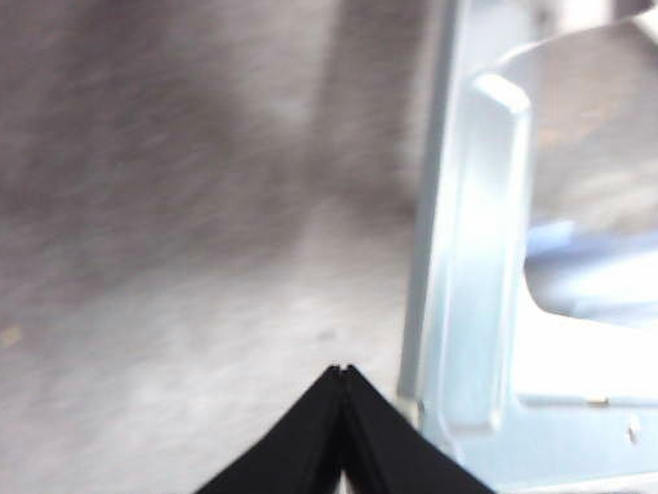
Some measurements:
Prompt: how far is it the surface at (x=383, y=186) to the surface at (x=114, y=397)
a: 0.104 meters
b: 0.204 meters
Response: a

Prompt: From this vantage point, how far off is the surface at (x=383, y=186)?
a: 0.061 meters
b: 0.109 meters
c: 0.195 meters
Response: c

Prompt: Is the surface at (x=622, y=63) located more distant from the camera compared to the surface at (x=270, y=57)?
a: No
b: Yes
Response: b

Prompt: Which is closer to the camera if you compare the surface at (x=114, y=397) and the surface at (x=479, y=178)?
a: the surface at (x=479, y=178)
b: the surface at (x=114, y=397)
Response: b

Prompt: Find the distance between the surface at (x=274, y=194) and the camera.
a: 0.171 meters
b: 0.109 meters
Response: a

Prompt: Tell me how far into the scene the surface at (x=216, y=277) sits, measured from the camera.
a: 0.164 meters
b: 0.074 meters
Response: a

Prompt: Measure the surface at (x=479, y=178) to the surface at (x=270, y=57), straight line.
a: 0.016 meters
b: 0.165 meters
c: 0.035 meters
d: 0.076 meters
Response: d

